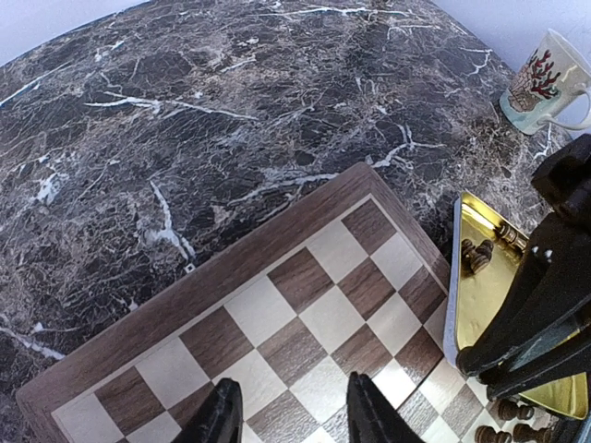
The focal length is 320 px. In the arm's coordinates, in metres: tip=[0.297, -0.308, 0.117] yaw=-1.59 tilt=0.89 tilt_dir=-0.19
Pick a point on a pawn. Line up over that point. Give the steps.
Pawn: at (510, 411)
Spot straight below the gripper: (267, 380)
Offset right in the image ≈ 0.175 m
Offset up in the image ≈ -0.046 m
Image right, in the arm's axes = (cos(yaw), sin(yaw)) = (cos(-1.59), sin(-1.59)) = (-0.019, -1.000)
Image up, in the arm's axes = (-sin(yaw), cos(yaw)) = (1.000, -0.019)
Move = offset right × image right + offset up × image up = 0.175 × (-0.019, -1.000) + (-0.046) × (1.000, -0.019) = (-0.049, -0.174) m
Goal = tip + move = (0.297, -0.308) + (-0.049, -0.174) = (0.248, -0.482) m
Length of the move = √((-0.049)² + (-0.174)²) = 0.181 m
Lined up to begin with (within 0.02 m)? 0.181 ≥ 0.02, so no
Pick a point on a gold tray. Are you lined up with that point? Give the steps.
Gold tray: at (483, 291)
Spot straight below the gripper: (267, 380)
Offset right in the image ≈ 0.165 m
Offset up in the image ≈ 0.050 m
Image right, in the arm's axes = (cos(yaw), sin(yaw)) = (cos(-1.59), sin(-1.59)) = (-0.019, -1.000)
Image up, in the arm's axes = (-sin(yaw), cos(yaw)) = (1.000, -0.019)
Move = offset right × image right + offset up × image up = 0.165 × (-0.019, -1.000) + 0.050 × (1.000, -0.019) = (0.047, -0.166) m
Goal = tip + move = (0.297, -0.308) + (0.047, -0.166) = (0.344, -0.474) m
Length of the move = √(0.047² + (-0.166)²) = 0.173 m
Lined up (within 0.02 m)? 0.173 ≥ 0.02, so no
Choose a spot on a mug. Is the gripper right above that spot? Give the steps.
Mug: at (547, 74)
Spot straight below the gripper: (267, 380)
Offset right in the image ≈ 0.328 m
Offset up in the image ≈ 0.288 m
Image right, in the arm's axes = (cos(yaw), sin(yaw)) = (cos(-1.59), sin(-1.59)) = (-0.019, -1.000)
Image up, in the arm's axes = (-sin(yaw), cos(yaw)) = (1.000, -0.019)
Move = offset right × image right + offset up × image up = 0.328 × (-0.019, -1.000) + 0.288 × (1.000, -0.019) = (0.282, -0.333) m
Goal = tip + move = (0.297, -0.308) + (0.282, -0.333) = (0.579, -0.641) m
Length of the move = √(0.282² + (-0.333)²) = 0.436 m
Lined up (within 0.02 m)? 0.436 ≥ 0.02, so no
